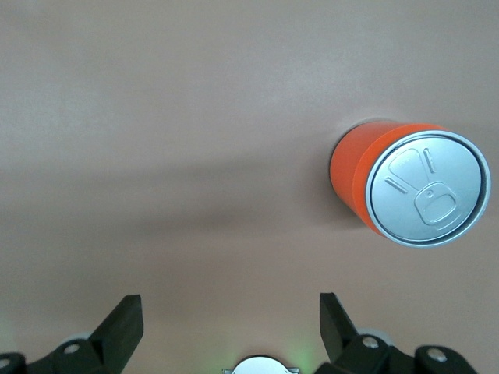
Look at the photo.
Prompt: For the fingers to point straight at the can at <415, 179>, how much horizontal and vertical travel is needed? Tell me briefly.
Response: Move the gripper 23.2 centimetres to the right and 4.3 centimetres up.

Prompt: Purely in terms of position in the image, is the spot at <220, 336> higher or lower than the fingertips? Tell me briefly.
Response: The spot at <220, 336> is lower in the image.

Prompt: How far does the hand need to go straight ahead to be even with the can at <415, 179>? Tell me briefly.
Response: I'd say 24.2 centimetres.

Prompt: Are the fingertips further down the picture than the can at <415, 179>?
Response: Yes.

